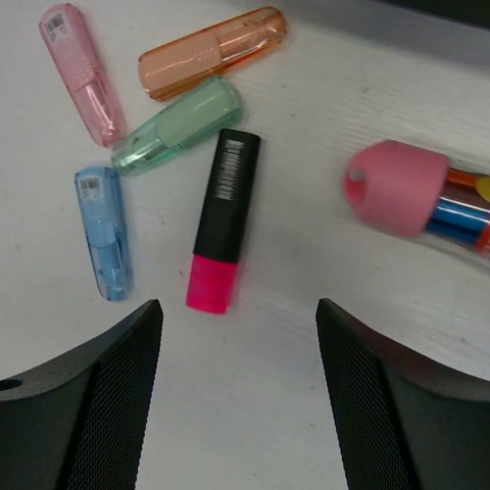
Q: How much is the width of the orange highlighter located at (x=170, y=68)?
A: About 24 mm across.
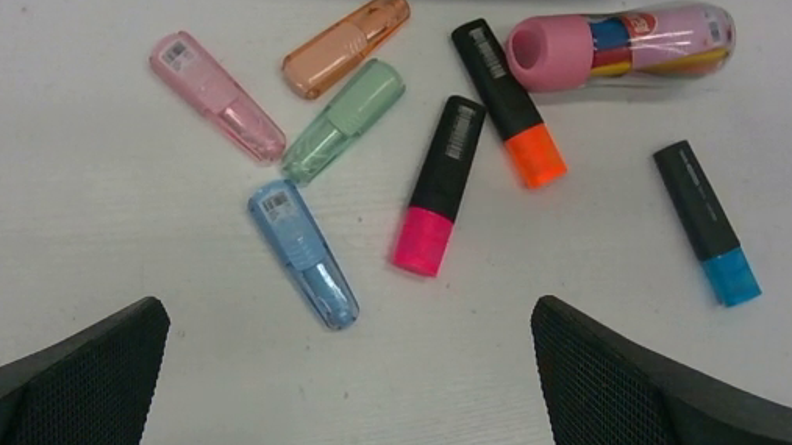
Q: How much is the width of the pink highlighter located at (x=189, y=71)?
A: About 25 mm across.
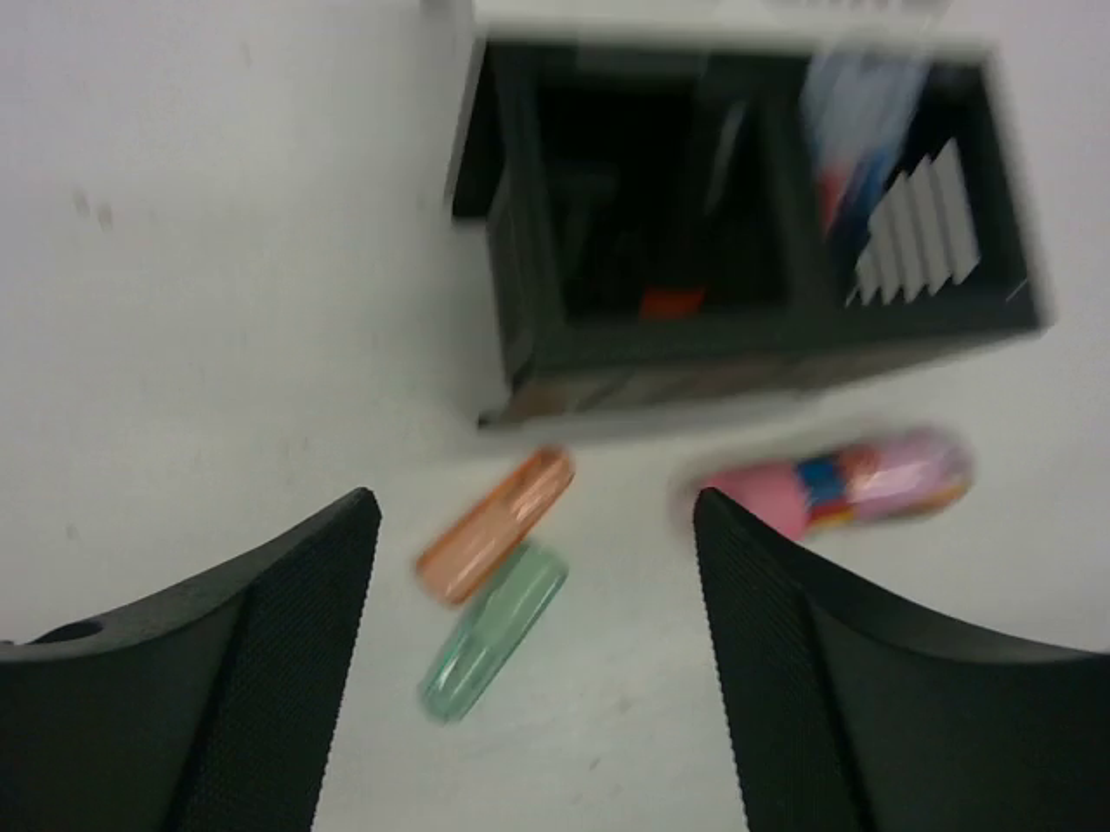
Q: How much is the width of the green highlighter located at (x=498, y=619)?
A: About 26 mm across.
